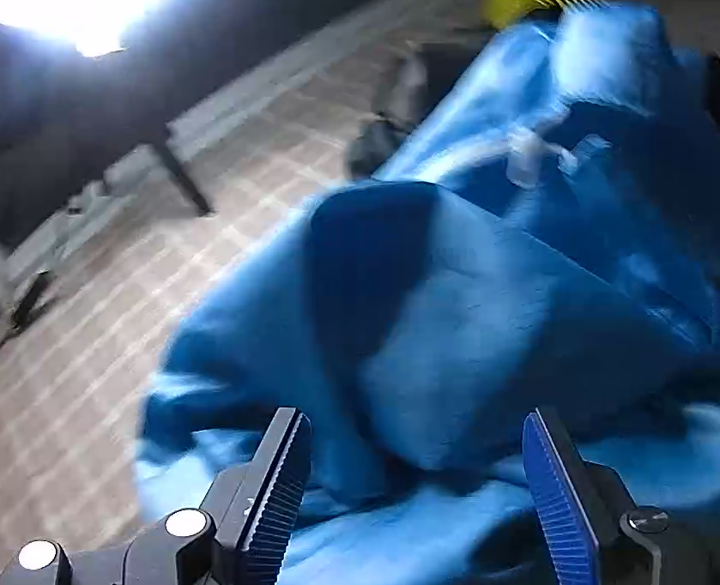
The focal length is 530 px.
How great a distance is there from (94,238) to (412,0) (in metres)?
0.57

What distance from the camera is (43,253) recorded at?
0.55 meters

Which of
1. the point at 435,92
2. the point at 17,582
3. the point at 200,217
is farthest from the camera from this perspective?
the point at 200,217

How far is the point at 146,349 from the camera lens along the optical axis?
44.0 cm

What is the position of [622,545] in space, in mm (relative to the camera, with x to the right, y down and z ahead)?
(38, 39, 66)

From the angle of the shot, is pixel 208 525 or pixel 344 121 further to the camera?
pixel 344 121

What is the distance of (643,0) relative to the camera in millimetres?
651

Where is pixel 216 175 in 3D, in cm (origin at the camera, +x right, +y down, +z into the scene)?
(-16.4, -13.0, 57.3)

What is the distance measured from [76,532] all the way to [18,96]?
429mm

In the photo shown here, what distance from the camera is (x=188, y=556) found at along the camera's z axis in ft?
0.23

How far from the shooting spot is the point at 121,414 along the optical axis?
0.40 metres

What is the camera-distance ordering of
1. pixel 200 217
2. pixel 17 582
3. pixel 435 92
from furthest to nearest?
pixel 200 217 > pixel 435 92 > pixel 17 582

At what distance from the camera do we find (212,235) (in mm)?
510

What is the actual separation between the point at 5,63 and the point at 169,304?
317 millimetres

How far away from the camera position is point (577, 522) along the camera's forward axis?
74 millimetres

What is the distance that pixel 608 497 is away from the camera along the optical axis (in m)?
0.08

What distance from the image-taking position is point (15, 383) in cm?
45.6

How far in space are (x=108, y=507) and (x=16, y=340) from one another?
0.26 meters

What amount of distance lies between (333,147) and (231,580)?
1.716 ft

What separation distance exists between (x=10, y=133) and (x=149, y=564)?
0.57m

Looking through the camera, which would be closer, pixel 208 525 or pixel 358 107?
pixel 208 525

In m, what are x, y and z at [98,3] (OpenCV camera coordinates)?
(-0.226, -0.235, 0.354)
